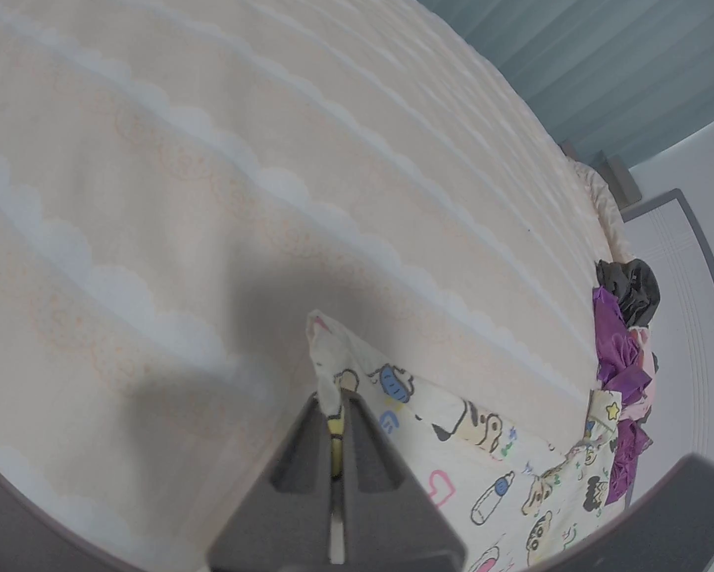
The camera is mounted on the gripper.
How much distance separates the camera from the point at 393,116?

It's 176 millimeters away.

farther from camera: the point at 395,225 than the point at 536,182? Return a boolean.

false

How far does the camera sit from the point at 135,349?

The depth is 66 millimeters.

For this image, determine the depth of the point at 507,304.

187 millimeters.

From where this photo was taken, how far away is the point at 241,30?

Maybe 119 millimeters.

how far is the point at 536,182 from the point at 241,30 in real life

That's roughly 443 millimeters.

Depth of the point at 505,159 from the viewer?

Close to 291 millimeters.

